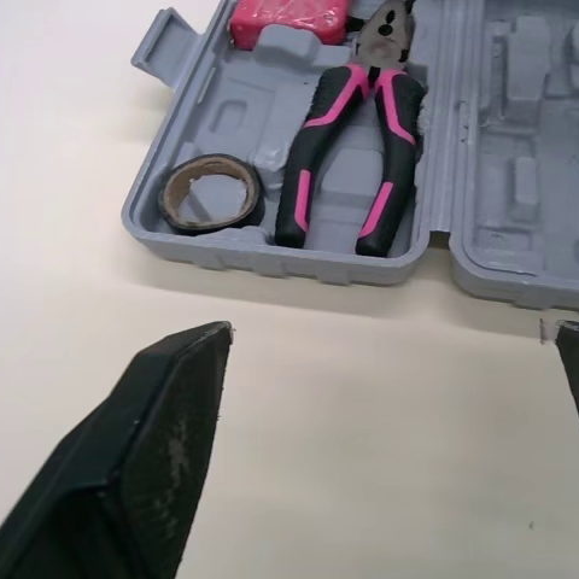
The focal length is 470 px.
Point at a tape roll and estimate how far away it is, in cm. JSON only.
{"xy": [205, 165], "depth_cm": 20.5}
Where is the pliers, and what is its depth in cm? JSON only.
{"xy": [374, 66], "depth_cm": 22.7}
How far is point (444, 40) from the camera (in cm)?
23.1
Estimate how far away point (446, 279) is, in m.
0.19
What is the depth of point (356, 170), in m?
0.21
